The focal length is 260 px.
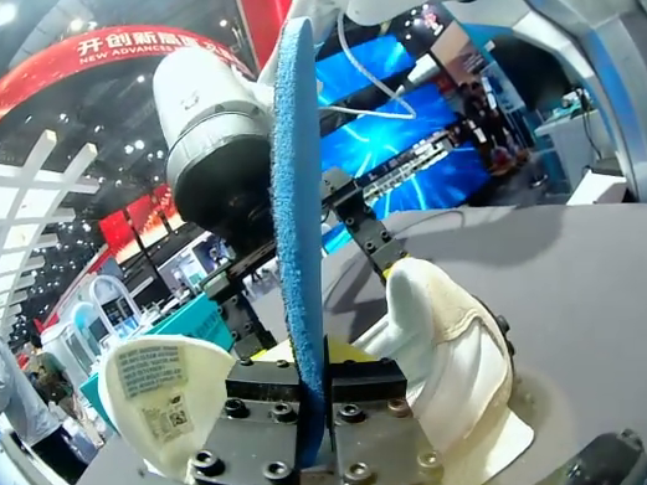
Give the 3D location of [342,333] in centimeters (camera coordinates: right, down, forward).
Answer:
(2.6, 12.6, 35.1)

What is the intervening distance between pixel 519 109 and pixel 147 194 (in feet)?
22.113

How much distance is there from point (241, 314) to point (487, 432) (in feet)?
0.540

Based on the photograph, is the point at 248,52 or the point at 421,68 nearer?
the point at 421,68

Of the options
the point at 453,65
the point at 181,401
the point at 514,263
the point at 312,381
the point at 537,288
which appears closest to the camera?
the point at 312,381

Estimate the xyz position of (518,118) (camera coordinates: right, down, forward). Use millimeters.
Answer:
(1713, -1092, 1649)

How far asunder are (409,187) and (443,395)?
2535 mm

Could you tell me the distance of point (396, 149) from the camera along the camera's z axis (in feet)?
8.050

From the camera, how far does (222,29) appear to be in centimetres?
345.7

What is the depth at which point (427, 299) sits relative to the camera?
9.7cm

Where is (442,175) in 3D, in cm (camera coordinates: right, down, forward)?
(122.3, -68.8, 244.8)

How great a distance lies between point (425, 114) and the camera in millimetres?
2491

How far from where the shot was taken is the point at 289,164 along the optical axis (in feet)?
0.215

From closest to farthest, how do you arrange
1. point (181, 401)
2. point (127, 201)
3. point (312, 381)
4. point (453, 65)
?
point (312, 381) < point (181, 401) < point (453, 65) < point (127, 201)

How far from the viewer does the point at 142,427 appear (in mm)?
77

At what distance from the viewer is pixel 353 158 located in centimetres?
240.8

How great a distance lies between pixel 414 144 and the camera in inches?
96.70

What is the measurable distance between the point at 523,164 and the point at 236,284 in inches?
147.22

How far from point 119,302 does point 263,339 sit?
5917 mm

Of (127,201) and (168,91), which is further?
(127,201)

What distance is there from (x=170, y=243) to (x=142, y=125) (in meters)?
2.665

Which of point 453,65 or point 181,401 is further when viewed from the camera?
point 453,65

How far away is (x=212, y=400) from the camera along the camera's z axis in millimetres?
109
